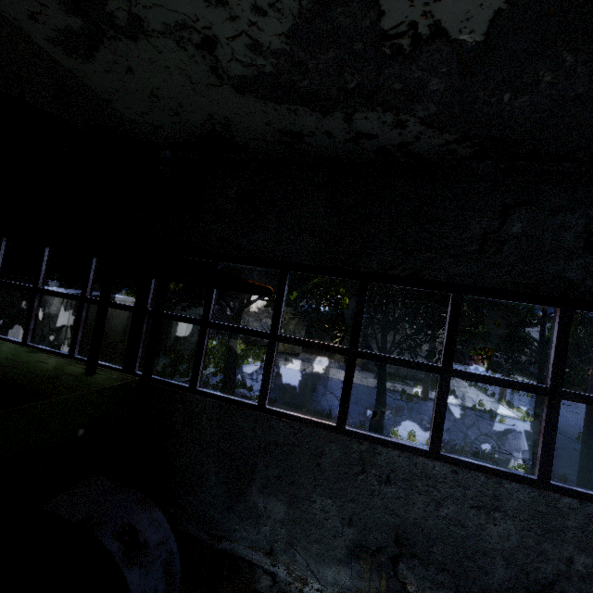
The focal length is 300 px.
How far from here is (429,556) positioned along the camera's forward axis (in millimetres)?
4027

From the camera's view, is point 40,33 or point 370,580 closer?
point 40,33

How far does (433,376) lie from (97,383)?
2583 centimetres

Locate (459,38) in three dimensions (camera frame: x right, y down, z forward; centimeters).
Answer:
(141, -224, 257)

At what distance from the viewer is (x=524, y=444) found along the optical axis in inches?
544

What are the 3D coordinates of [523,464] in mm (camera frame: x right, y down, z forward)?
(8751, 6469, 11406)

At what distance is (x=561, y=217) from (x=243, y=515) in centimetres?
637

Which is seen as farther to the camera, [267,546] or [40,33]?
[267,546]

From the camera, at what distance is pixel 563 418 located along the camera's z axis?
20.7m

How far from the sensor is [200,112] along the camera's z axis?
4.25m

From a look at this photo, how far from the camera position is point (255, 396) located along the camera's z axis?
1420 centimetres

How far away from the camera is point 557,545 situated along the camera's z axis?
12.1 feet

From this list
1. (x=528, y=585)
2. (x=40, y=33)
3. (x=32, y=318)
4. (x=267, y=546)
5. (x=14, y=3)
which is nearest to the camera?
(x=14, y=3)

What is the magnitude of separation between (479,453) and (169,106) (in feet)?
46.4

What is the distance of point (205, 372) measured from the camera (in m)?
17.0

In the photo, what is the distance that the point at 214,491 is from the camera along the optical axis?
4867 millimetres

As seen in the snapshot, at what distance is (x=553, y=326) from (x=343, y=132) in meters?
3.91

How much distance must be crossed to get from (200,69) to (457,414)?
1945cm

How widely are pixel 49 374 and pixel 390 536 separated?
5092 millimetres

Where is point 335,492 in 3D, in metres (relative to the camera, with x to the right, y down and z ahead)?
(0.58, 2.90, 4.39)

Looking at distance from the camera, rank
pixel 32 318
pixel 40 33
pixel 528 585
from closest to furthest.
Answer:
pixel 40 33 < pixel 528 585 < pixel 32 318

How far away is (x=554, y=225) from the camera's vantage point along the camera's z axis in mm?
3977

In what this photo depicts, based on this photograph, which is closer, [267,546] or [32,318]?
[267,546]
